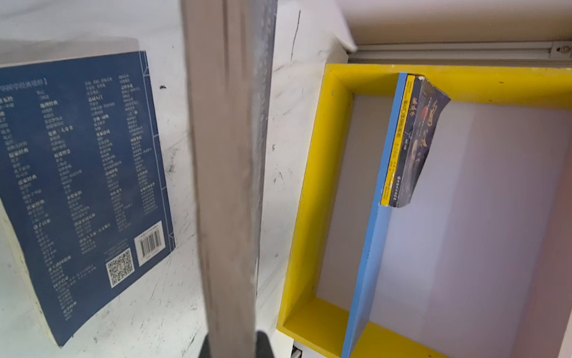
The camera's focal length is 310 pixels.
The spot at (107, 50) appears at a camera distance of 8.5 inches.
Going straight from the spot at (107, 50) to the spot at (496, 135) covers 27.9 inches.
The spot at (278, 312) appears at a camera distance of 25.4 inches.
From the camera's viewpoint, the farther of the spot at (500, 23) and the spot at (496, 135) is the spot at (496, 135).
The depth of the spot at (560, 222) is 23.0 inches.
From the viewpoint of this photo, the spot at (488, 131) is 26.9 inches away.
